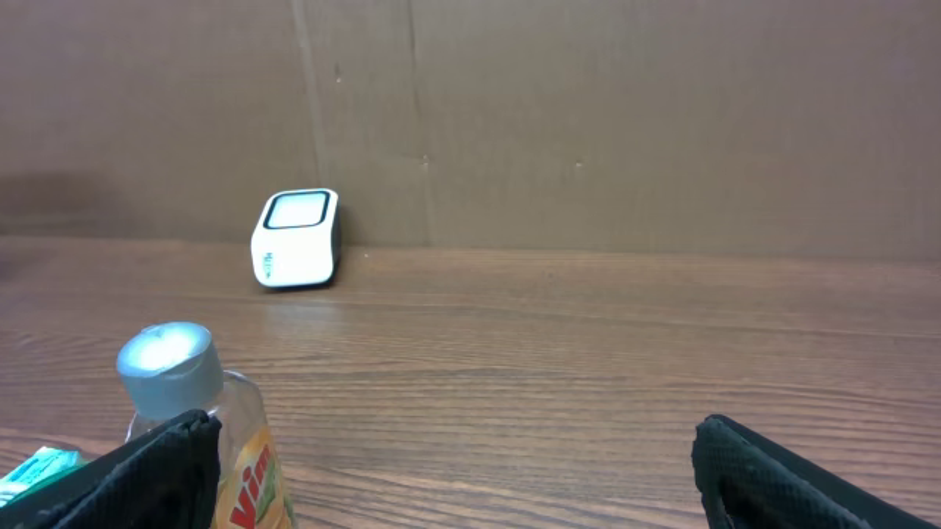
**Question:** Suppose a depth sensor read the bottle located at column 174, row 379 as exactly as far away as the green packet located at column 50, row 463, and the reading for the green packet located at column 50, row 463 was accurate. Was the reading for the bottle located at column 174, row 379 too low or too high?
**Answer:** Too high.

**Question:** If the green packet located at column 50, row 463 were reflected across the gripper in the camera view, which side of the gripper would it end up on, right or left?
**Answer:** Right.

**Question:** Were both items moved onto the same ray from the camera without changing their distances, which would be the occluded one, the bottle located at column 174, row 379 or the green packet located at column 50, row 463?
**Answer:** The green packet.

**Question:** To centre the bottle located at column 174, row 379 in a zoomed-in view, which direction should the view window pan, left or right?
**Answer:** Left.

